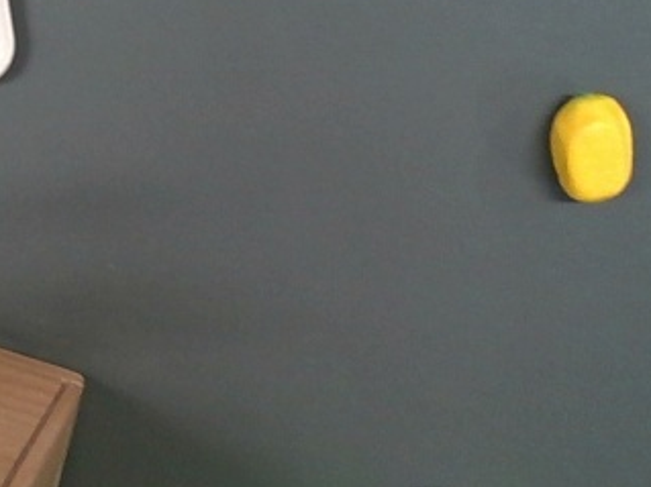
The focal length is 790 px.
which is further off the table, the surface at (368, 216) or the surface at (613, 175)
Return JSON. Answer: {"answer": "surface at (613, 175)"}
